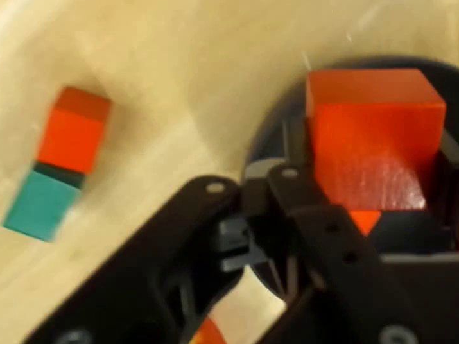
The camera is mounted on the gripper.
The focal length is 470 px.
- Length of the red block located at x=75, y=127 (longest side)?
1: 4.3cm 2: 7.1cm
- 1
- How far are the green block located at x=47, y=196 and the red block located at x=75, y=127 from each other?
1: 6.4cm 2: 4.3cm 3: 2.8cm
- 2
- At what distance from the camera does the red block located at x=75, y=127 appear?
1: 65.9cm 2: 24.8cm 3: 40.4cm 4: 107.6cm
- 2
